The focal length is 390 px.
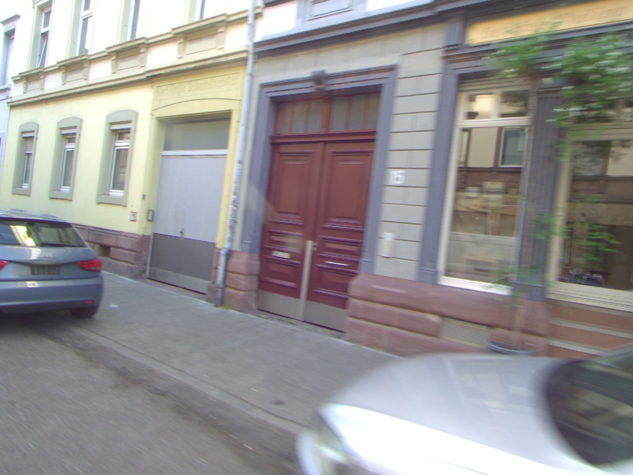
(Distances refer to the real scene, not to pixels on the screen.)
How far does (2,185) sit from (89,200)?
5761 mm

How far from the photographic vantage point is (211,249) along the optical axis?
7.96 m

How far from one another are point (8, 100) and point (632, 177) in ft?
60.2

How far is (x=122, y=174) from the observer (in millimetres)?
10543

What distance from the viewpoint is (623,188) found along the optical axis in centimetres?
792

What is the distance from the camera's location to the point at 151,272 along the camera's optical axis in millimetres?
9026

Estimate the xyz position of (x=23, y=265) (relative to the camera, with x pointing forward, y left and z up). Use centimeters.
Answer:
(475, 339, -32)

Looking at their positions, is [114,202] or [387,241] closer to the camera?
[387,241]

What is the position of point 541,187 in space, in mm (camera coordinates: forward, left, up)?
(4435, -2631, 559)

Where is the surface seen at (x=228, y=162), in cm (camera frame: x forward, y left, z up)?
(752, 164, 137)

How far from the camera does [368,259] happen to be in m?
5.65

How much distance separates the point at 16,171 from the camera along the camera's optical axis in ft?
43.3

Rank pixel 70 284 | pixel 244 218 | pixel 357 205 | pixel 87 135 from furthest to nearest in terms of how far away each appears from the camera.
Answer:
pixel 87 135 > pixel 244 218 > pixel 357 205 > pixel 70 284

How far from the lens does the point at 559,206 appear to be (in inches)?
195

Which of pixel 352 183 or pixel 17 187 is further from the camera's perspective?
pixel 17 187

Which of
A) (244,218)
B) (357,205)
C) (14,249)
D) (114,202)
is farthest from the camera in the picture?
(114,202)

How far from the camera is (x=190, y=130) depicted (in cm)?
864

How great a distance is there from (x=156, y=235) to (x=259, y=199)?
3309 millimetres

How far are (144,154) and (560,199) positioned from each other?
27.4 ft

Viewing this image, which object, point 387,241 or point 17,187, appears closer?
point 387,241

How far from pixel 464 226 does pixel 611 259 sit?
4656 mm

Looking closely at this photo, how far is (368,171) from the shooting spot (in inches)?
238

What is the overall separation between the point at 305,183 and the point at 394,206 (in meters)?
1.88
